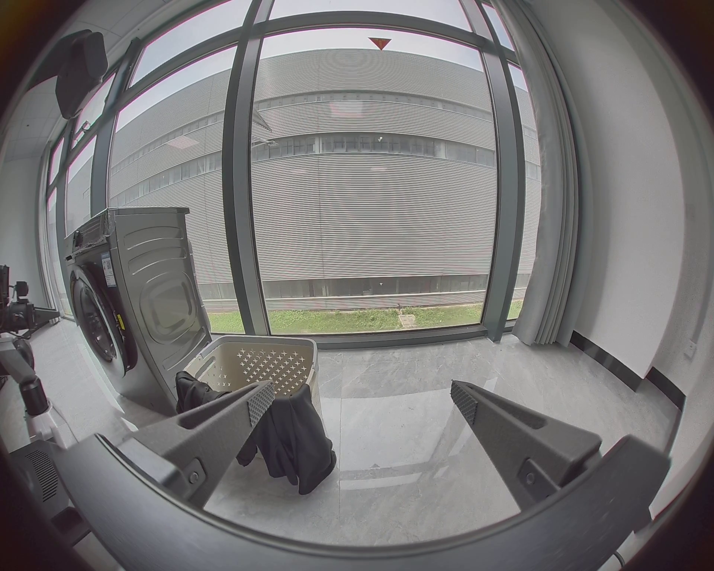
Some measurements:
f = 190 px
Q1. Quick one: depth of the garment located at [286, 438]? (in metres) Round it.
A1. 0.35 m from the camera.

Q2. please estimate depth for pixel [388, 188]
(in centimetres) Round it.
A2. Somewhere near 92 cm.

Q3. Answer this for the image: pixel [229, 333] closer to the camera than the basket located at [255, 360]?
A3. no

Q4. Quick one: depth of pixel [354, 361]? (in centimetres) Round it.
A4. Its depth is about 100 cm.

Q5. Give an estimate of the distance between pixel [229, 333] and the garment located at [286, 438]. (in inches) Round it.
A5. About 40 in, straight-line.

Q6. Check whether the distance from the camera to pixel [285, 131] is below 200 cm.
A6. yes

